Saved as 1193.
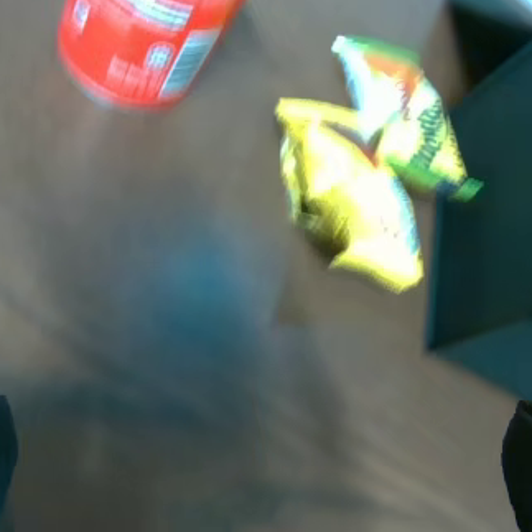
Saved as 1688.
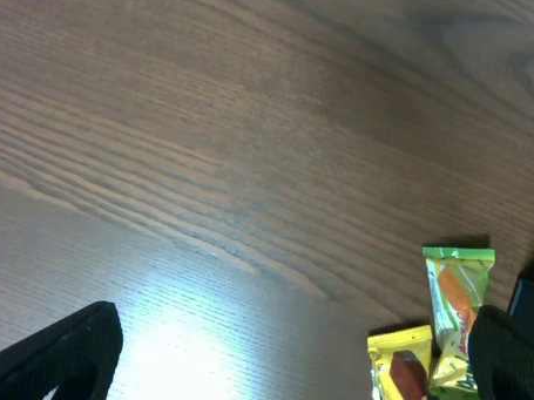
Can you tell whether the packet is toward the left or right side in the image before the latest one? Right.
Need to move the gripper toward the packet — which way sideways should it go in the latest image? Right.
